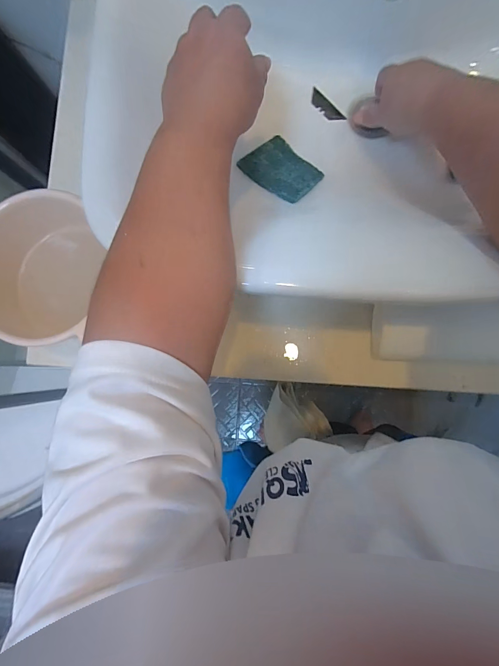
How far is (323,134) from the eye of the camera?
40.0cm

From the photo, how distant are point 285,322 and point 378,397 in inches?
35.38

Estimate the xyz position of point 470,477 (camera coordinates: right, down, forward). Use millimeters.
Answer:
(137, 90, 207)

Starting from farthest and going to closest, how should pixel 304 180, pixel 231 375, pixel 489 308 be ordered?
pixel 231 375
pixel 304 180
pixel 489 308

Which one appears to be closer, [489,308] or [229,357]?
[489,308]

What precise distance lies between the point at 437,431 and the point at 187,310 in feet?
3.465

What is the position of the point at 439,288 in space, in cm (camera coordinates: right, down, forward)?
(19.5, -4.6, 34.1)

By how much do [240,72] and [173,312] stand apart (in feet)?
0.580

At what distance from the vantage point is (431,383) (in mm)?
390

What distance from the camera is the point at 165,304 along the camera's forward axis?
200 millimetres

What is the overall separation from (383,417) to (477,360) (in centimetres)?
93.8

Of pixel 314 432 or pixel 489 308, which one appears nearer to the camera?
pixel 489 308

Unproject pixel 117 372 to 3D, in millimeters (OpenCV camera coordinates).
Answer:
(-73, 22, 185)

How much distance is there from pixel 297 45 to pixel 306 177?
0.184 meters

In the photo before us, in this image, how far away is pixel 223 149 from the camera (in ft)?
0.745

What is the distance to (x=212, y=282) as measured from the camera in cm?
21.6

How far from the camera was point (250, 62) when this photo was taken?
0.243 m

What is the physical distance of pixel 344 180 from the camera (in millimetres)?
379

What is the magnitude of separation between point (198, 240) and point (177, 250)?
0.049ft

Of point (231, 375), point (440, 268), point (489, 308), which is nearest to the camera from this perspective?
point (489, 308)

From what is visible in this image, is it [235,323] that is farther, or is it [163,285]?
[235,323]

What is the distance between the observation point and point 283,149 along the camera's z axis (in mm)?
386

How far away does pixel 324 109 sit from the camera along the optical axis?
411 millimetres
